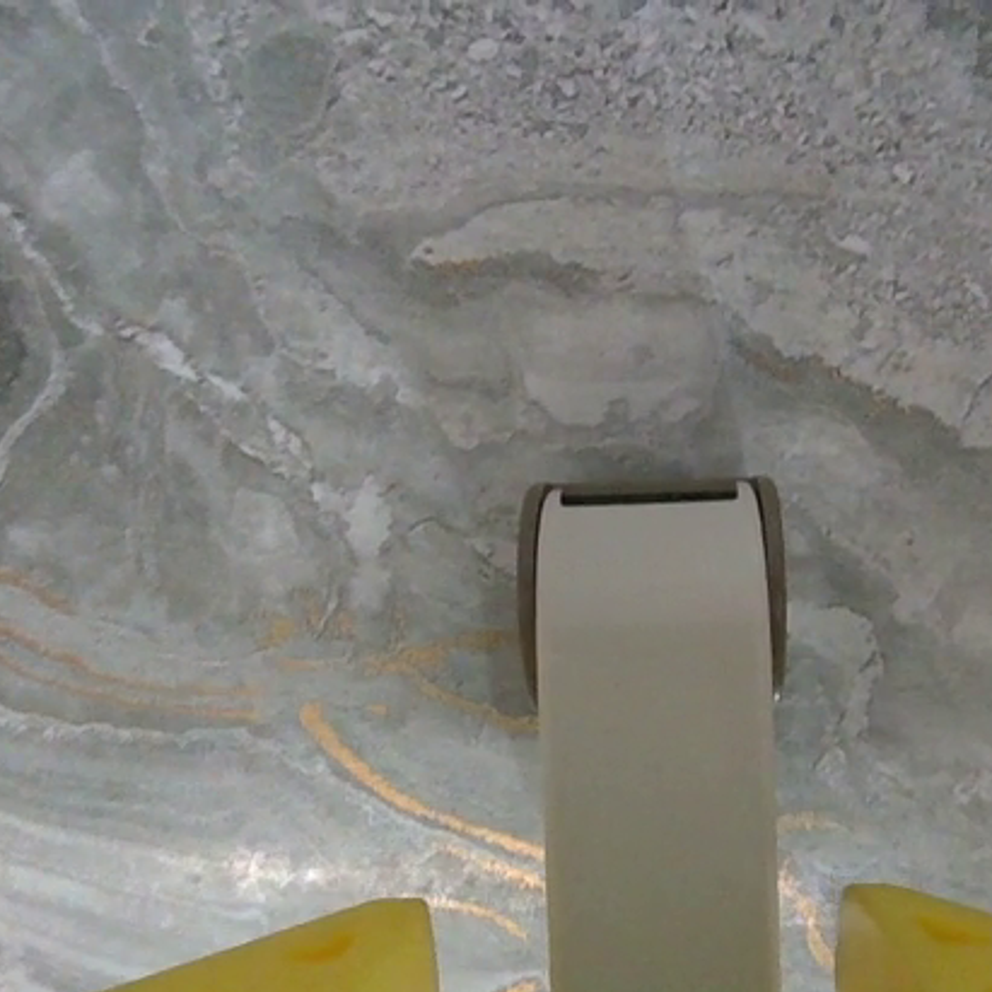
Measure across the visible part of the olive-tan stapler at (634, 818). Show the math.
Real size ≈ 2.3 cm
Opposite edges: (546, 822), (775, 814)
Size in pixels = √((775 − 546)² + (822 − 814)²) = 229 px
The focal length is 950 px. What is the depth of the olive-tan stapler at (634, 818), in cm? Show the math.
Depth = focal length × real size ÷ size in pixels = 950 × 2.3 ÷ 229 = 9.5 cm
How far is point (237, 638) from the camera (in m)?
0.12
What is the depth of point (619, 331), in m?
0.11
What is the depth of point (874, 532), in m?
0.12
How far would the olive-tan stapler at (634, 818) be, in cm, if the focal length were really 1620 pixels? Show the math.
Depth = focal length × real size ÷ size in pixels = 1620 × 2.3 ÷ 229 = 16.3 cm
